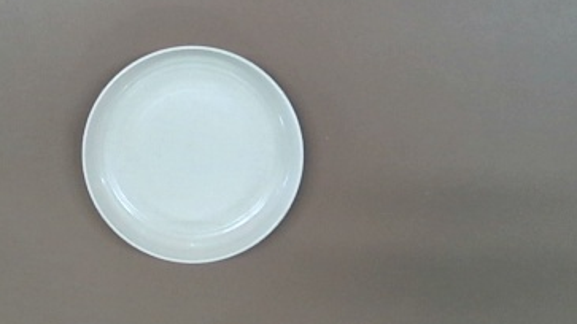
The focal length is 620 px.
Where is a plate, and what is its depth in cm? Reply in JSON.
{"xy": [193, 146], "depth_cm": 57.1}
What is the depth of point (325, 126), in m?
0.570
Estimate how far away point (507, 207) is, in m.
0.577
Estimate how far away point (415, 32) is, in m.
0.557
